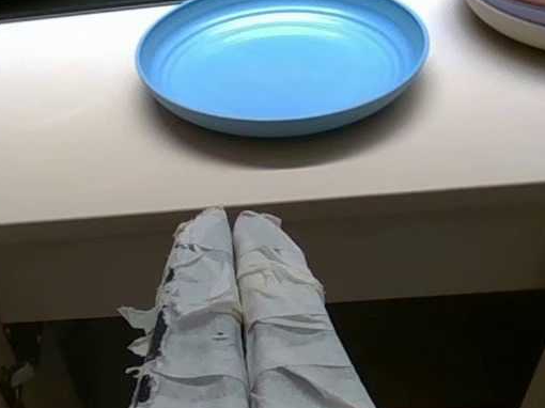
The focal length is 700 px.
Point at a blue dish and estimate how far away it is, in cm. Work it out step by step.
Pixel: (279, 58)
Edges: (137, 57), (425, 57)
Span in the image = 425 - 137 = 288 px
Physical span ≈ 19.5 cm
Distance from the camera = focal length · physical span / span in the image = 700 · 19.5 / 288 = 47.4 cm
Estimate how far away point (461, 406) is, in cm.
73.1
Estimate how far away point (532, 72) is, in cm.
45.9
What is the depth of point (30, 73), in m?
0.538
